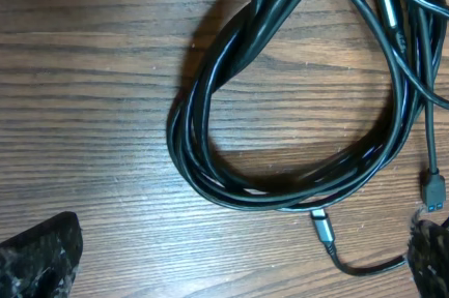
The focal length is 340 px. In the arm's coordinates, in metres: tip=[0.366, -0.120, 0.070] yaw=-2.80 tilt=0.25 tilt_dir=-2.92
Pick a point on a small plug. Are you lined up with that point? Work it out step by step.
Small plug: at (433, 195)
Where the gripper would land: (212, 126)
Offset right in the picture: about 0.148 m
Offset up in the picture: about -0.077 m
Picture right, in the arm's axes = (cos(yaw), sin(yaw)) = (cos(-2.80), sin(-2.80)) = (-0.942, -0.335)
Picture up, in the arm's axes = (-sin(yaw), cos(yaw)) = (0.335, -0.942)
Move = offset right * picture right + offset up * picture up = 0.148 * (-0.942, -0.335) + (-0.077) * (0.335, -0.942) = (-0.165, 0.023) m
Target = tip + move = (0.366, -0.120) + (-0.165, 0.023) = (0.201, -0.097) m
Length of the move = sqrt((-0.165)^2 + 0.023^2) = 0.167 m
Lined up (within 0.02 m)? 0.167 >= 0.02, so no
